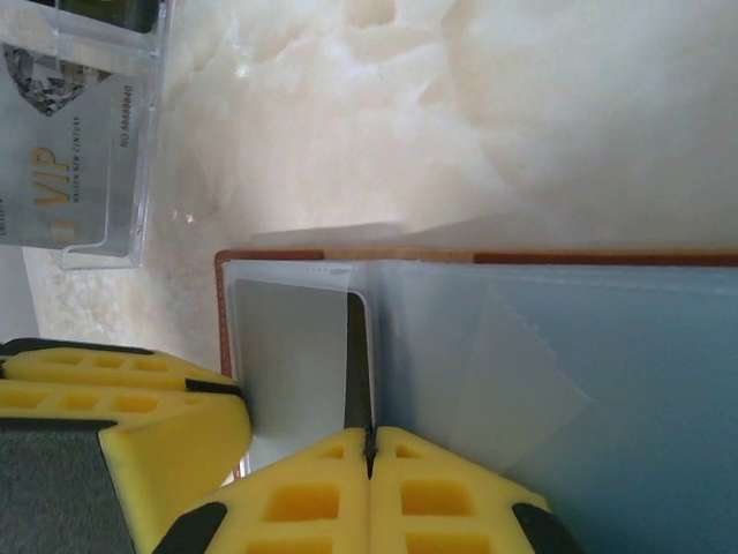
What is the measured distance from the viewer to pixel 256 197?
0.425 ft

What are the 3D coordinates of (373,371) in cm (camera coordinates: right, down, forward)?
(0.1, 2.0, 10.0)

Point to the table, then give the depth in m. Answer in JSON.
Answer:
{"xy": [519, 104], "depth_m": 0.070}

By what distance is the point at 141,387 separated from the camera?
0.13m

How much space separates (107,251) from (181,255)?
5.8cm

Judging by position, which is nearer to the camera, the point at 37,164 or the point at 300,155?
the point at 300,155

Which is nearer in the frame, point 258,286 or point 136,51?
point 258,286

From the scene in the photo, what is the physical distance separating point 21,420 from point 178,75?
0.12 m

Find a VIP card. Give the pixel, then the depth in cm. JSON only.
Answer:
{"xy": [58, 139], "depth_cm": 17.1}

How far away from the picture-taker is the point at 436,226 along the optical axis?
85 millimetres

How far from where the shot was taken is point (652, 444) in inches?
2.48

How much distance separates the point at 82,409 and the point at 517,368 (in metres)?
0.10

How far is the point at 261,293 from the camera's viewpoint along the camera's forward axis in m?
0.13

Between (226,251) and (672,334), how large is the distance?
0.12 meters

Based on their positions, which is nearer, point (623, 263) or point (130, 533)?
point (623, 263)

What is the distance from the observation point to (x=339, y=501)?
0.07 metres

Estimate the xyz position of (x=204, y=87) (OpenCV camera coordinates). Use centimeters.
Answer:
(-5.2, -6.1, 14.1)

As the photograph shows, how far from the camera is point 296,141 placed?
11.2 cm

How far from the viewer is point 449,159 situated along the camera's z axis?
0.265 feet
